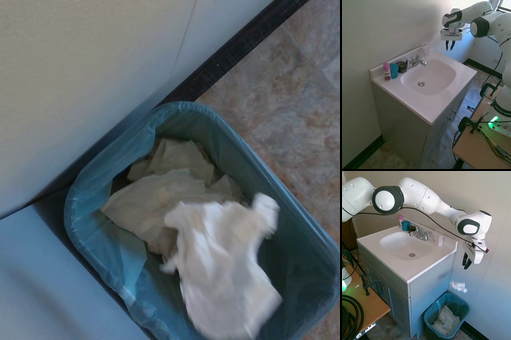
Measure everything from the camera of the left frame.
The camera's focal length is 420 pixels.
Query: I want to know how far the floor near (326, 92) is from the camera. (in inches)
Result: 38.9 in.
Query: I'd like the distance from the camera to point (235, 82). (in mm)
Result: 969 mm.
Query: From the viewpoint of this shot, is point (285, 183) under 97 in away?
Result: Yes.
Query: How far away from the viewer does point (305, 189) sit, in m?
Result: 1.001 m.
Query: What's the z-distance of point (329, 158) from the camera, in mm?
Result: 1000 mm.
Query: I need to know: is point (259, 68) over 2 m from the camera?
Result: No.
